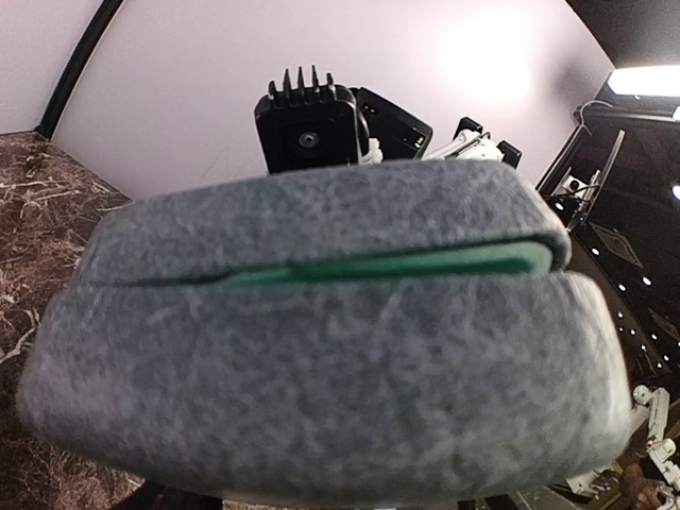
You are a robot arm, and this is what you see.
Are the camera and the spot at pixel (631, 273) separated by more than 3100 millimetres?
Yes

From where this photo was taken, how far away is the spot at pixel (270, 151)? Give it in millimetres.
136 millimetres

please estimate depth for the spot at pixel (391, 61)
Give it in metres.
0.639 metres

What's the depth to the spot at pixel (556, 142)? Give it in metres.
0.704 metres

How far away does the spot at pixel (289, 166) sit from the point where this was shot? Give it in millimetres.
142 millimetres

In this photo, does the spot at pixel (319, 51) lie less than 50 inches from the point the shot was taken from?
Yes

